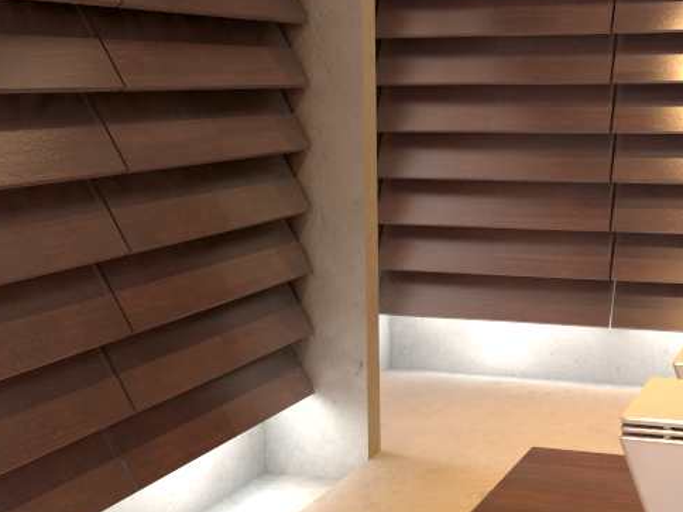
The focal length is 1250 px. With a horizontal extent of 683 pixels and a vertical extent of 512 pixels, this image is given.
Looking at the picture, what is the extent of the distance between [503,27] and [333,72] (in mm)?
1309

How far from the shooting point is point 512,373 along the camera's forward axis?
17.0 ft

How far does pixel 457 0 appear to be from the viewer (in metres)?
4.95

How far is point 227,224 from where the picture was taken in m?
3.36

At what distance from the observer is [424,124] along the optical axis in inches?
197

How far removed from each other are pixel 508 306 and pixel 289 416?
1354 mm

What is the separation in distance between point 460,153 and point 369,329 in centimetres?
140

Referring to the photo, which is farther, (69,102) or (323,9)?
(323,9)

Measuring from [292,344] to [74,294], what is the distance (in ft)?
3.85

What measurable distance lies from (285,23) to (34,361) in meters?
1.54

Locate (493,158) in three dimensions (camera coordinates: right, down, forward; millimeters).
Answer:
(604, -388, 4944)

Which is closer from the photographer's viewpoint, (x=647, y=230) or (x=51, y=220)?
(x=51, y=220)

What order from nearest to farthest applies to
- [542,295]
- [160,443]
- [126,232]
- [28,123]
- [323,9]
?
[28,123], [126,232], [160,443], [323,9], [542,295]

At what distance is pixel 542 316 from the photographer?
4.92m

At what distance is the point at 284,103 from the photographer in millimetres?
3788

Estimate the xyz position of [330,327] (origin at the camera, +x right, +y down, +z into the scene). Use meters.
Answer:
(-0.03, 0.22, 3.86)

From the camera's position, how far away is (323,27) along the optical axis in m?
3.73

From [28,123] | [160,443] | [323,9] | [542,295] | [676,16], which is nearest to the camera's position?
[28,123]

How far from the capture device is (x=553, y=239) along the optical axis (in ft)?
16.2

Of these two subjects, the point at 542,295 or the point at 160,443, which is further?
the point at 542,295

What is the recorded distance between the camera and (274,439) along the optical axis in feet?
13.1

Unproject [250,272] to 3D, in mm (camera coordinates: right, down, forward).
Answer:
(-252, 46, 3532)

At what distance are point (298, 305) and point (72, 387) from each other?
113 cm
